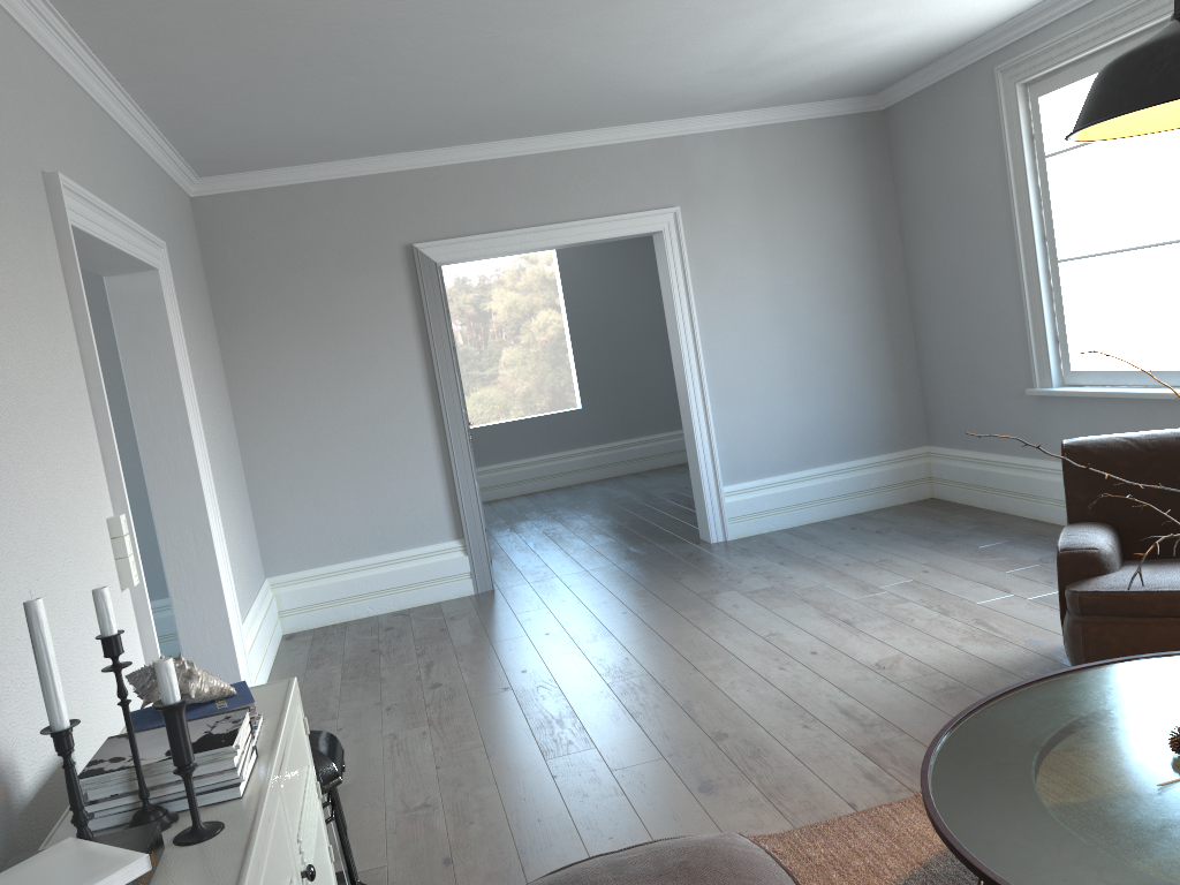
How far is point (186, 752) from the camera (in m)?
1.63
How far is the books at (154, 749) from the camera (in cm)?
187.8
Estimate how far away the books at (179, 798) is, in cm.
188.7
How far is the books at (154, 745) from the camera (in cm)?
187.0
